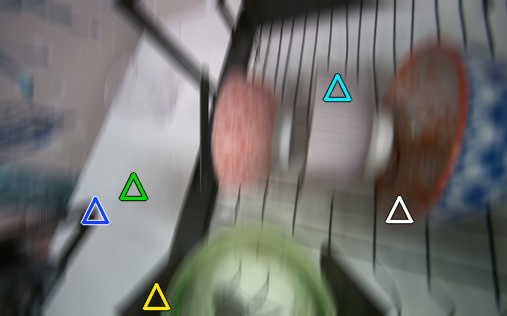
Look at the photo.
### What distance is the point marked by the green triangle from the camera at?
343 mm

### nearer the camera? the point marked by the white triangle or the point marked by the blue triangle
The point marked by the white triangle

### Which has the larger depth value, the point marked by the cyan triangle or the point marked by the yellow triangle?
The point marked by the cyan triangle

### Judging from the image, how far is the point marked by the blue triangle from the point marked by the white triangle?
284 mm

